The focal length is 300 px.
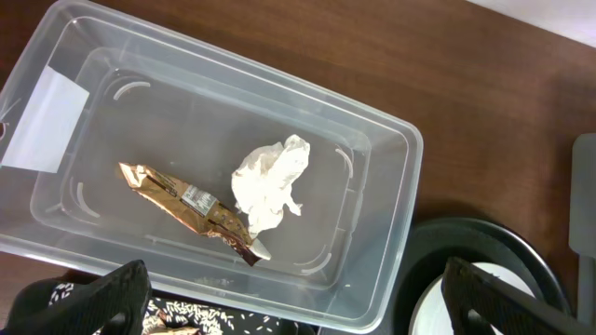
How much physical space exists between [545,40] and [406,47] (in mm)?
240

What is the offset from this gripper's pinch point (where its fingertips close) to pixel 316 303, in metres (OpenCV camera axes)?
(0.018, 0.095, 0.191)

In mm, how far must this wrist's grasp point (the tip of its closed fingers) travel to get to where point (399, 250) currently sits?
192

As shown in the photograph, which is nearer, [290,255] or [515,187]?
[290,255]

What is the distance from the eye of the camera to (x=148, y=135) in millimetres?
320

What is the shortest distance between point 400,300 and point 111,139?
0.376 metres

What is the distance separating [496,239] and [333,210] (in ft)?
0.752

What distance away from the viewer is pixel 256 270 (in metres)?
0.331

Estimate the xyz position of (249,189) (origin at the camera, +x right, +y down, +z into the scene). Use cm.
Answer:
(-5.0, 2.1, 30.3)

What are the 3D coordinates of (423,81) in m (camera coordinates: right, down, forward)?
(0.167, -0.116, 0.403)

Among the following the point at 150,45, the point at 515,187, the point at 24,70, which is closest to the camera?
the point at 24,70

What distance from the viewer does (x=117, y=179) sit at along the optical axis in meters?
0.309

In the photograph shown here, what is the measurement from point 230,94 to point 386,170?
7.40 inches

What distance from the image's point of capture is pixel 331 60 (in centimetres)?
37.8

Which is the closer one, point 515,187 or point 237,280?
point 237,280

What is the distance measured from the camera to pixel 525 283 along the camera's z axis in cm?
40.3

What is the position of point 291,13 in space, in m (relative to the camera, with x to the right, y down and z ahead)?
(-0.010, -0.191, 0.372)

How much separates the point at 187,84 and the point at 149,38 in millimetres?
85

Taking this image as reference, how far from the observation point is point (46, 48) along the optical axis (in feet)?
0.742

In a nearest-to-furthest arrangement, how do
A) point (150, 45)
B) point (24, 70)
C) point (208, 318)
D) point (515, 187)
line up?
point (24, 70), point (150, 45), point (208, 318), point (515, 187)

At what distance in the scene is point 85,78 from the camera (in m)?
0.296

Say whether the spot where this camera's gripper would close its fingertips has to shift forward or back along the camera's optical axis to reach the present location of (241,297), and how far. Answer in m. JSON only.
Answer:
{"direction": "forward", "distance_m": 0.145}

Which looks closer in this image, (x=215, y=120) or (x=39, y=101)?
(x=39, y=101)

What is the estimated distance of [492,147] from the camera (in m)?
0.417

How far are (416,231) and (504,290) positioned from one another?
32.3 cm

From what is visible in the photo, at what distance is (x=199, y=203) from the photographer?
0.997 feet

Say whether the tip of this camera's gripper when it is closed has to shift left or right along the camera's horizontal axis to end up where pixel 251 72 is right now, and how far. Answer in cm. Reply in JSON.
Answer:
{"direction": "left", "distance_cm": 3.9}
